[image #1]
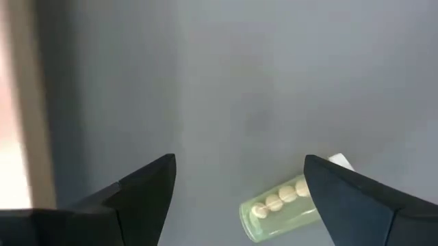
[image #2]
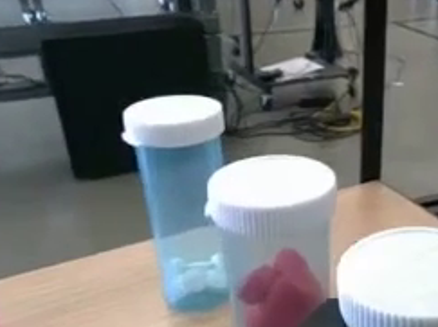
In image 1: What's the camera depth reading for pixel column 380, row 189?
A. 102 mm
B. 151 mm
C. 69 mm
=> C
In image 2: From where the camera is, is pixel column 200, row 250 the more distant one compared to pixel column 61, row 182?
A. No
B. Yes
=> A
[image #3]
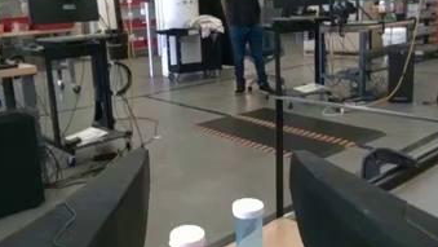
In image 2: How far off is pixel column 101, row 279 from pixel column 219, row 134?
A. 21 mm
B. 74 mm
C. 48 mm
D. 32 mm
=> B
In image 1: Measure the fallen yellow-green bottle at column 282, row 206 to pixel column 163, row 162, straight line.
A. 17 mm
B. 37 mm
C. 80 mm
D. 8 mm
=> C
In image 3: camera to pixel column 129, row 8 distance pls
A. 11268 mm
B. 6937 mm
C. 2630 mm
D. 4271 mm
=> D
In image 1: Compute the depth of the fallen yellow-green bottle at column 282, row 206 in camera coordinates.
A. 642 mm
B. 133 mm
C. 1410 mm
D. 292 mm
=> B
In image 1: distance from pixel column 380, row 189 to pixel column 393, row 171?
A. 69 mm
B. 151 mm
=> A
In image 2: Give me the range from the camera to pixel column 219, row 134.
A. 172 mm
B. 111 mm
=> A
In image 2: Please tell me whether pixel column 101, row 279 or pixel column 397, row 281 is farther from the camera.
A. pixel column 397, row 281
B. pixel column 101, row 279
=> B
